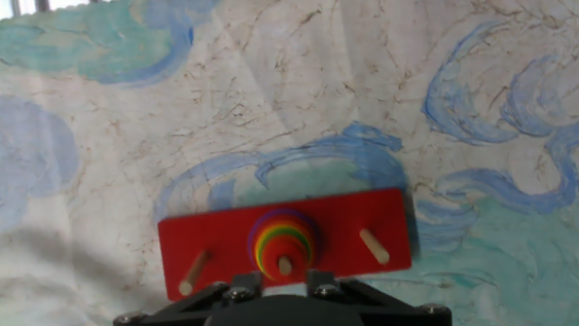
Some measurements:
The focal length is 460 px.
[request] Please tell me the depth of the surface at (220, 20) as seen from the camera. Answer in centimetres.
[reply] Approx. 34.2 cm.
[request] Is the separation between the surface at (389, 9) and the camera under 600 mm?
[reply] Yes.
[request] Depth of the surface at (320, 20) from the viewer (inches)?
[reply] Approx. 13.5 in.
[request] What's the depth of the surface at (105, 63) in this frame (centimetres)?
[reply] Approx. 34.2 cm.
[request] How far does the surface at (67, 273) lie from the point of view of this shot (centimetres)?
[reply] Approx. 34.6 cm.
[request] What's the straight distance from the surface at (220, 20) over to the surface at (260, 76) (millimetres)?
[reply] Approx. 51 mm.
